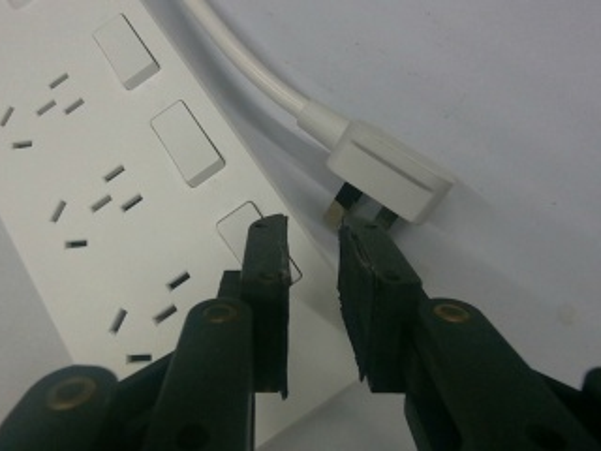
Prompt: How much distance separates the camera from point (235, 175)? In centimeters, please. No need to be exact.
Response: Depth: 13 centimeters.

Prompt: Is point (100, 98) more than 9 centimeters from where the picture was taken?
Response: yes

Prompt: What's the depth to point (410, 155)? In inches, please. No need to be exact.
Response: 5 inches from the camera.

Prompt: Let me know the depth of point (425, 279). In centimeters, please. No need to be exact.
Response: 14 centimeters, roughly.

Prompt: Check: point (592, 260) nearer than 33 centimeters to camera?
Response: yes

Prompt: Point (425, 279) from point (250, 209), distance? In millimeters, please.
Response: Best guess: 66 millimeters.

